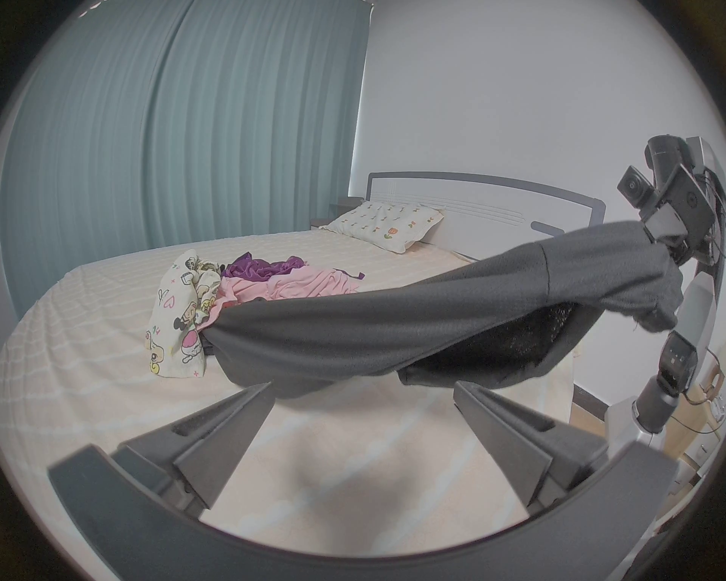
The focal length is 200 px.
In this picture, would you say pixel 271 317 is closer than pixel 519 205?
Yes

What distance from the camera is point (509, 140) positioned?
0.64 m

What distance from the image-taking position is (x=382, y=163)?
4.301 ft

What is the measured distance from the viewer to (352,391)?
0.785ft

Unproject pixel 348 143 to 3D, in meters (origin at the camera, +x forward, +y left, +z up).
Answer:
(1.481, 0.118, 1.307)

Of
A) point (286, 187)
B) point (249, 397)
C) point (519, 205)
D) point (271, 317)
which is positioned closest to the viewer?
point (249, 397)

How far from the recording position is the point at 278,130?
111.7 centimetres

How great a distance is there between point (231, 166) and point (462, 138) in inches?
57.22

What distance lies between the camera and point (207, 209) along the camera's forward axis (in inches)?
41.83

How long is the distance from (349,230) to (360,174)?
0.74m

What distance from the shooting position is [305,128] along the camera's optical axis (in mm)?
1232

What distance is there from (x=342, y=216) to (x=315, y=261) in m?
0.73

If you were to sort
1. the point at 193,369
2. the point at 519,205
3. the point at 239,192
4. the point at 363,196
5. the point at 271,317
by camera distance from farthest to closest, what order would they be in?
the point at 363,196 → the point at 239,192 → the point at 519,205 → the point at 193,369 → the point at 271,317

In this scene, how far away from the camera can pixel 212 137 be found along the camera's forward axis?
2.855ft

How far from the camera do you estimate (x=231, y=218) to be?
1199 millimetres

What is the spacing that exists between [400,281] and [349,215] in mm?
867

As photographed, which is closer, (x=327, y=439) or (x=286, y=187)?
(x=327, y=439)

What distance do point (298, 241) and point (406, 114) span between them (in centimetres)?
114.2

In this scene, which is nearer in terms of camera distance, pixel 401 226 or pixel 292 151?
pixel 401 226

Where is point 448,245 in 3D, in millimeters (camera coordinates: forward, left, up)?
(1035, -486, 255)

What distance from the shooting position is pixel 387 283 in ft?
1.93

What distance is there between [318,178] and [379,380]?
1.71 m

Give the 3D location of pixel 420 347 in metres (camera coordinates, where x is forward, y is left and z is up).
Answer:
(0.109, -0.034, -0.033)
